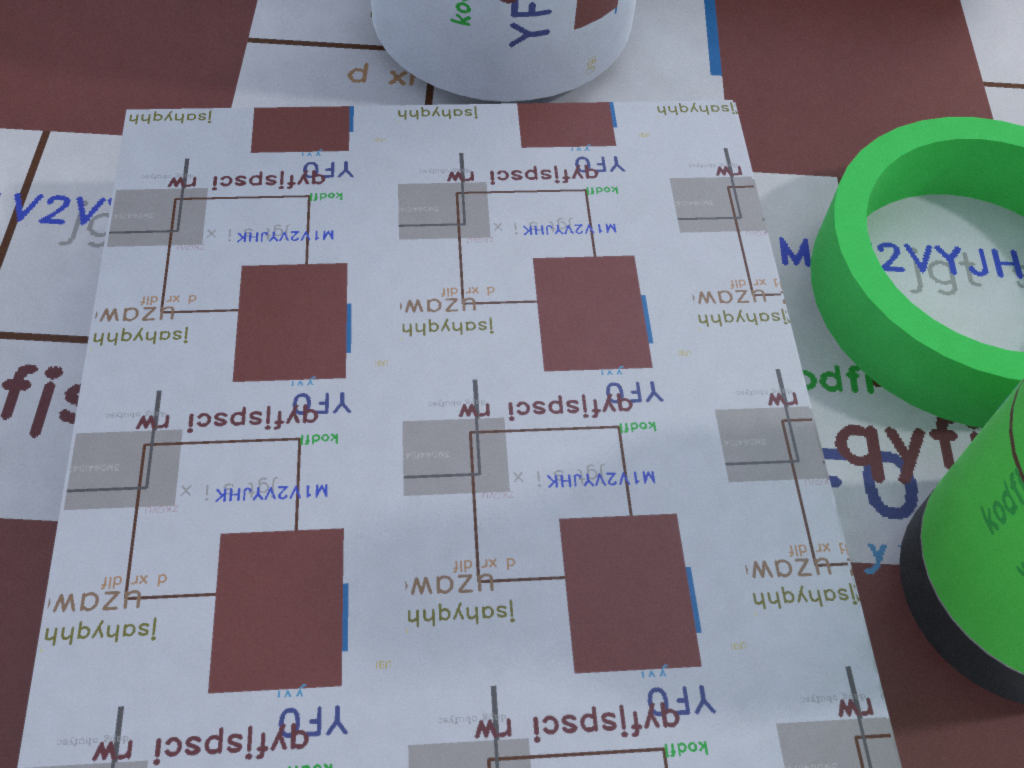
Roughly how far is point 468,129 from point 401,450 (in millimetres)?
102

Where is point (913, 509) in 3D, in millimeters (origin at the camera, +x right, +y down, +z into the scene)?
(103, 32, 282)

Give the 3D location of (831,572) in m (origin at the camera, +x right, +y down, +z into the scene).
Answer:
(0.069, 0.041, 0.236)

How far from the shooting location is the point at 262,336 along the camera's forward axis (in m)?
0.26

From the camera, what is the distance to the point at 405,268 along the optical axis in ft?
0.90

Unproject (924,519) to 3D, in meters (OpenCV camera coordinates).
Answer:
(0.098, 0.032, 0.262)

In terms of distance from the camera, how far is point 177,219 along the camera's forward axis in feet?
0.92

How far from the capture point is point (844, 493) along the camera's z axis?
0.28 metres

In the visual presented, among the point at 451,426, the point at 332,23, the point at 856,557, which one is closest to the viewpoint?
the point at 451,426

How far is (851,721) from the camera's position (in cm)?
21.9

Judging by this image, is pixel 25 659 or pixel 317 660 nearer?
pixel 317 660

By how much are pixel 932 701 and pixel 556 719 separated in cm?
9.7

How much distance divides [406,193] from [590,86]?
0.334 ft

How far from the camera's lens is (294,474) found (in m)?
0.24

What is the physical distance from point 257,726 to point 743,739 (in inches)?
3.75

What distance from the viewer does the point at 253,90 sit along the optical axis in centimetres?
35.3

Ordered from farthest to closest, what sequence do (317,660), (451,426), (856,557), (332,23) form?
(332,23), (856,557), (451,426), (317,660)

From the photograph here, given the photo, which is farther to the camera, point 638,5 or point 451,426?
point 638,5

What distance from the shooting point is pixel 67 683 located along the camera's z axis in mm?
216

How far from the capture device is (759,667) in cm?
22.4

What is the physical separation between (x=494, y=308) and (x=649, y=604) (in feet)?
0.27

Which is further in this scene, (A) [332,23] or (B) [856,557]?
(A) [332,23]

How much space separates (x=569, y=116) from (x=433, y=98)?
66 millimetres
